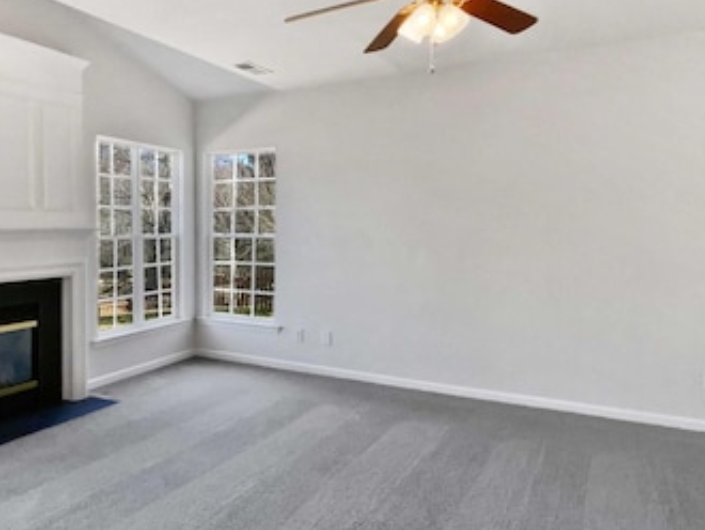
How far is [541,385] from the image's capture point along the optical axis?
529 cm

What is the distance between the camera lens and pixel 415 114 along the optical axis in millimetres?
5578

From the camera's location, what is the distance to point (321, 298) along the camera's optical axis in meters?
5.98

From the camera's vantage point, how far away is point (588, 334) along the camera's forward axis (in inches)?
203

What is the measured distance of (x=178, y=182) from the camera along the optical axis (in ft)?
20.6

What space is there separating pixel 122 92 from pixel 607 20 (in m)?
3.87

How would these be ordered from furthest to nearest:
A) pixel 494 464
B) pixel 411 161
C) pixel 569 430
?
1. pixel 411 161
2. pixel 569 430
3. pixel 494 464

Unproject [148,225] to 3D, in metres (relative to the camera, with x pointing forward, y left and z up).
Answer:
(5.88, 2.10, 0.41)

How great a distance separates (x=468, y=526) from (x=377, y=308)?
9.29 ft

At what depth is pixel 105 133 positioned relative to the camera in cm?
515

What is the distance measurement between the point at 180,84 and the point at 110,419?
349cm

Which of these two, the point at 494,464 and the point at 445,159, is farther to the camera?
the point at 445,159

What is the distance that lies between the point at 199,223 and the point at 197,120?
44.1 inches

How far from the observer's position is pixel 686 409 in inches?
194

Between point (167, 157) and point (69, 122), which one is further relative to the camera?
point (167, 157)

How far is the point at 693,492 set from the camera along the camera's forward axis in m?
3.73

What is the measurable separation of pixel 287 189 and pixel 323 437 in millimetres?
2726

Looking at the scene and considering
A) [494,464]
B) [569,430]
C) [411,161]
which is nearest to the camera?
[494,464]

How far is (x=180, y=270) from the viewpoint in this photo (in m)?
6.30

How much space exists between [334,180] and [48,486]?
3.76 metres

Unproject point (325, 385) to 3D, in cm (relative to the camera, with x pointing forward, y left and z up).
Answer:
(558, 29, -111)

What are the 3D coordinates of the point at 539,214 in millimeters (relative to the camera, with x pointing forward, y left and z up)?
(5248, -1423, 396)

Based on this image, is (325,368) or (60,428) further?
(325,368)
